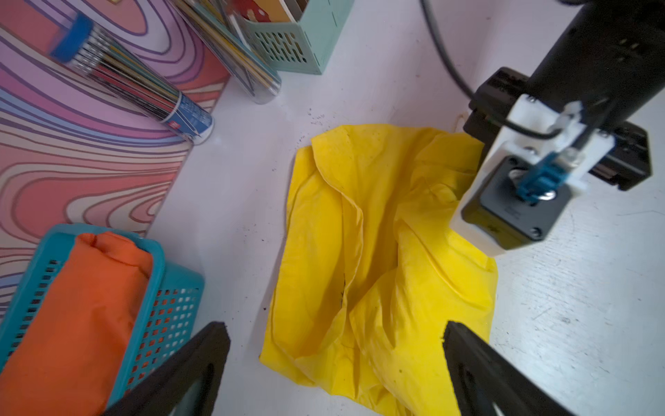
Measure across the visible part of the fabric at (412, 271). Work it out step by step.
Physical size ≈ 24.0 cm
Opposite edges: (284, 250), (495, 286)
Apparent size = √((495 − 284)² + (286 − 250)²) = 214 px
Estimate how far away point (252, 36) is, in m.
0.385
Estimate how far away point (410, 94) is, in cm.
34.6
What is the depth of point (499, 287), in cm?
24.5
